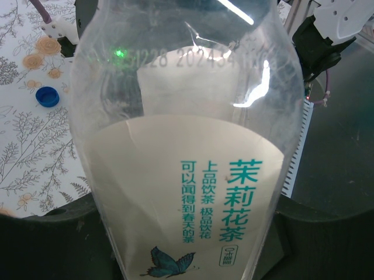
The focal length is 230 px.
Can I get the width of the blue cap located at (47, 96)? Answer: roughly 0.033 meters
